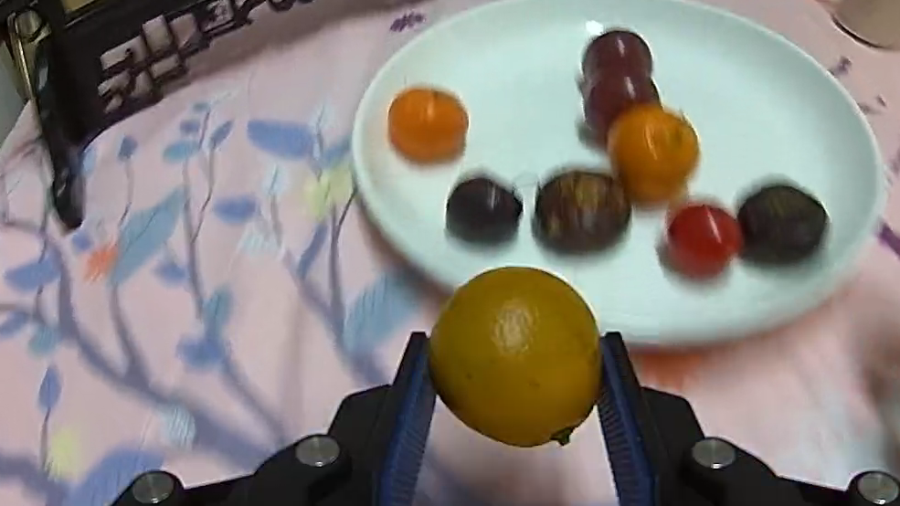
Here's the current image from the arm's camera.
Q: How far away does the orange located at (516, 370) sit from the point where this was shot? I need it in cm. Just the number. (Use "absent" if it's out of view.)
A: 10.0
